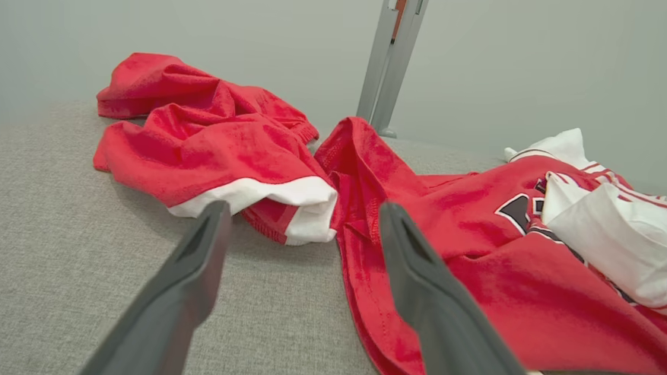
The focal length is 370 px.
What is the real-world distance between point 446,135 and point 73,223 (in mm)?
739

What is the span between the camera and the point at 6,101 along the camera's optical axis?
0.711 m

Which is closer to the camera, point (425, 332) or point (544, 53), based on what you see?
point (425, 332)

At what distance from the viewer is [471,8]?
2.272ft

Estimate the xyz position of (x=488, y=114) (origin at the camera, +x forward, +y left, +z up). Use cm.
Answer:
(81.0, -32.1, 15.2)

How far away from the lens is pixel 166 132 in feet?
0.870

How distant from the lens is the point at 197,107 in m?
0.305

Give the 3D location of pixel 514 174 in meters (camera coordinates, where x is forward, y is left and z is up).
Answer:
(0.347, -0.160, 0.011)

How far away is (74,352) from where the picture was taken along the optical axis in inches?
6.94

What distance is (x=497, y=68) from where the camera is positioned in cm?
75.7

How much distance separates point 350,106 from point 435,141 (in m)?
0.206

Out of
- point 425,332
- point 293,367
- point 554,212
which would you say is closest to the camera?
point 425,332

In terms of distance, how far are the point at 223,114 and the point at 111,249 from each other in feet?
0.422

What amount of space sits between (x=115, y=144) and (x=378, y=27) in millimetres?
559

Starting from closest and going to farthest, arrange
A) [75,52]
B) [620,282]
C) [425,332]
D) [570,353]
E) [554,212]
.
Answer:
[425,332] → [570,353] → [620,282] → [554,212] → [75,52]

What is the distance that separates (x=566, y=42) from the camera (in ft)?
2.419

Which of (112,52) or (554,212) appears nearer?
(554,212)

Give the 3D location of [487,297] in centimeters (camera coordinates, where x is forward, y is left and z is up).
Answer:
(25.2, -10.0, -7.2)

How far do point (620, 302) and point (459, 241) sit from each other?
9.6 centimetres

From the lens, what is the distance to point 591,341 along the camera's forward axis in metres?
0.233

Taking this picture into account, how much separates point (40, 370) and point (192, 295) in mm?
166

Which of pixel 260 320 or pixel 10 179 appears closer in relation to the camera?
pixel 260 320

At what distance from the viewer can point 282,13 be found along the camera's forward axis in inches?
26.50
